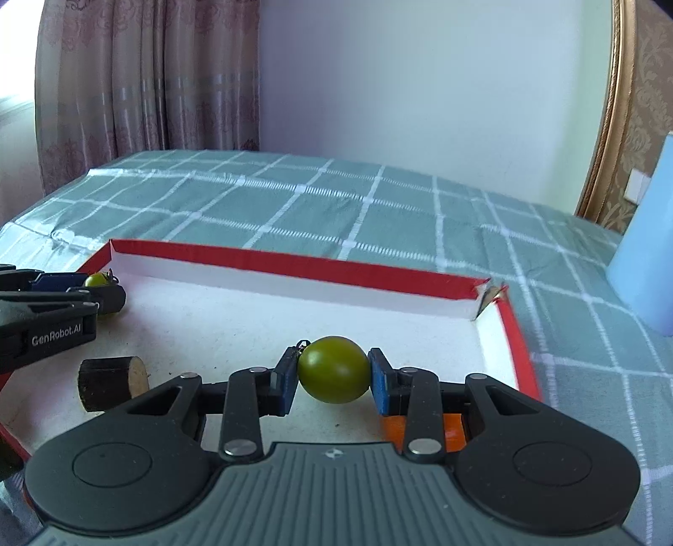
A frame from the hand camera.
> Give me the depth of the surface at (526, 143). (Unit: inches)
Seen from the camera, the surface at (526, 143) lies at a depth of 29.4 inches.
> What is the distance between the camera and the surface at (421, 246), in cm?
The surface at (421, 246) has a depth from the camera of 31.3 centimetres.
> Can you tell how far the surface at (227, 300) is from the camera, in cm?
The camera is separated from the surface at (227, 300) by 22.4 centimetres.
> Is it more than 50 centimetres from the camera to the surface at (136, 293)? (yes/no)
No
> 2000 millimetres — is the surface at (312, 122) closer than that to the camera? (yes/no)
Yes
